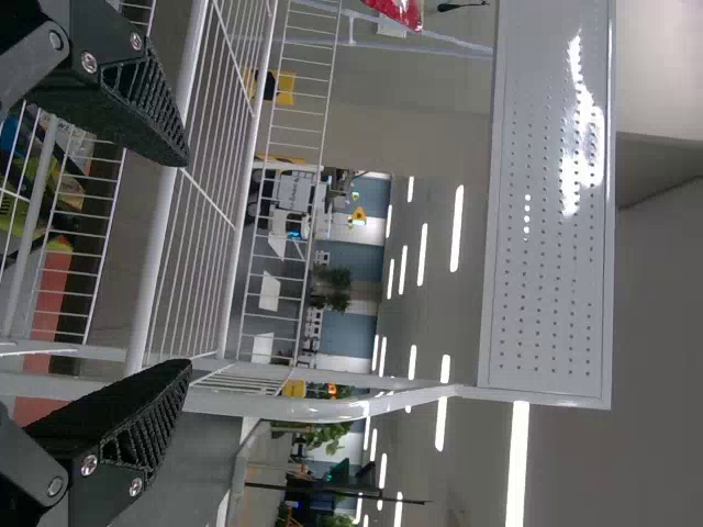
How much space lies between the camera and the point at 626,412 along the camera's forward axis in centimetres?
231.2

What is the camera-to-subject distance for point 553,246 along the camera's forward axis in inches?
24.27

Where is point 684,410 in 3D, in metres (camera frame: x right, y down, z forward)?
(1.488, 0.679, 1.943)

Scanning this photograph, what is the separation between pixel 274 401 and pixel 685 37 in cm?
233.4

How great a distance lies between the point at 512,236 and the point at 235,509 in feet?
20.106

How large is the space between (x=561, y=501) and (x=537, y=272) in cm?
294.7

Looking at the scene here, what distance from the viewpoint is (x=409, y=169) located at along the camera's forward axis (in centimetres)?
236.5

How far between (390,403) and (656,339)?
2.320 m

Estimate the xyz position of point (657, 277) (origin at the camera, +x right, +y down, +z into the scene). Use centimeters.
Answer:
(154.0, 8.4, 219.5)

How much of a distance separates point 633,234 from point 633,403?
3.029 feet

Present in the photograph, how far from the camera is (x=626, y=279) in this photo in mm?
2422

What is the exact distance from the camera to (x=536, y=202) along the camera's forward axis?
24.53 inches

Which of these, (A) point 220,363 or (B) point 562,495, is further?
(B) point 562,495

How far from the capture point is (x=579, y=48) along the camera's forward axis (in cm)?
66.6

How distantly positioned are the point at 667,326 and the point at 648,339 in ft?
0.471

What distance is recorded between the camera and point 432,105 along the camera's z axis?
1721 mm

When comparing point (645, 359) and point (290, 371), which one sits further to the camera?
point (645, 359)

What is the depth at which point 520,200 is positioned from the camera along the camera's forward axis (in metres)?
0.621

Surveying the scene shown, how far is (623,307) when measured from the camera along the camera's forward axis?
2.426m

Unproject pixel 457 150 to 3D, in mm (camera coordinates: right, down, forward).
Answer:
(482, -527, 2065)

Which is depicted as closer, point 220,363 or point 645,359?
point 220,363

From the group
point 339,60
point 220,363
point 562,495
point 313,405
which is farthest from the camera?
point 562,495

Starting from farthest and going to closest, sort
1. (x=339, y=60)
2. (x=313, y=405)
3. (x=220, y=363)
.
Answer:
(x=339, y=60) > (x=220, y=363) > (x=313, y=405)
